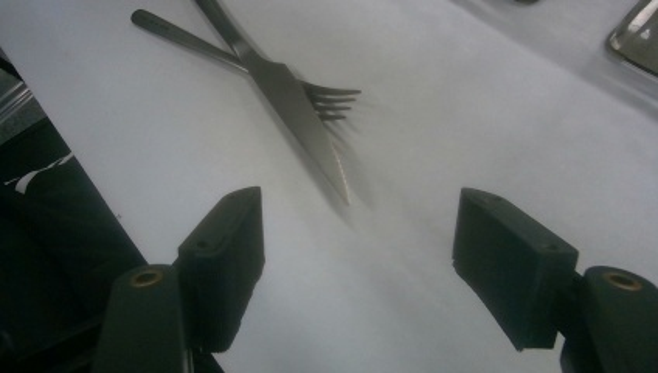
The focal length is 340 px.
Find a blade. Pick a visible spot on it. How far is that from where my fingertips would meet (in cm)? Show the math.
Where the fingertips would meet: pixel (355, 206), depth ≈ 11.2 cm
Blade: pixel (281, 89), depth ≈ 19.6 cm
Ahead = object depth − fingertip depth = 19.6 − 11.2 = 8.4 cm
Right of the fingertips ≈ -3.6 cm
Down from the fingertips ≈ -6.3 cm
Distance = √(ahead² + right² + down²) = √(8.4² + (-3.6)² + (-6.3)²) = 11.1 cm
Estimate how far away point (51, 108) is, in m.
0.23
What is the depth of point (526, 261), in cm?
6.9
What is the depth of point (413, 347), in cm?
15.9
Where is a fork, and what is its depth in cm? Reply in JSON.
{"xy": [325, 97], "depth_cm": 20.3}
